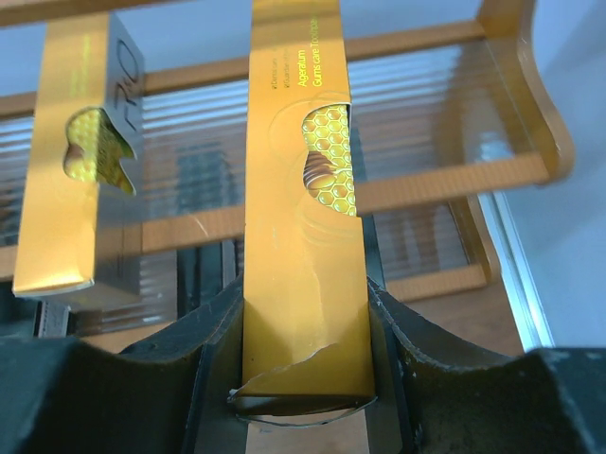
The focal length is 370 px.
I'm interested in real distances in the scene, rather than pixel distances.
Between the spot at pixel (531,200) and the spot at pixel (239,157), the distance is 33.1 cm.
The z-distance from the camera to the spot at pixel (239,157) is 25.8 cm.
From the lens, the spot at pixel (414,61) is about 28.3 cm away.
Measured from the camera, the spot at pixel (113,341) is 33.8 cm away.
